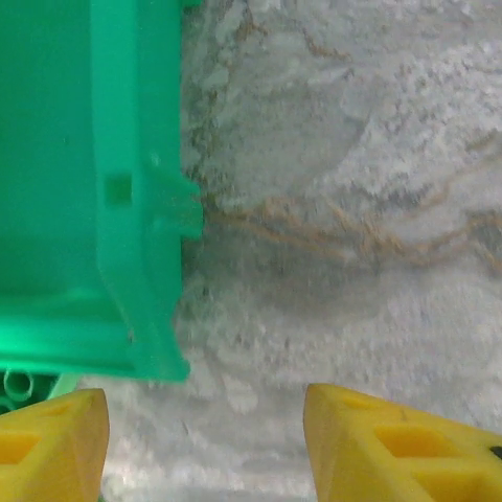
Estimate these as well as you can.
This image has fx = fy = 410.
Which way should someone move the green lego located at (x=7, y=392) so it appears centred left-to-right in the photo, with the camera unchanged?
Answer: right
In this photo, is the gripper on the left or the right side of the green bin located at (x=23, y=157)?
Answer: right
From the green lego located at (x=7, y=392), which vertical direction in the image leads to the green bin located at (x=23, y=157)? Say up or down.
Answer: up
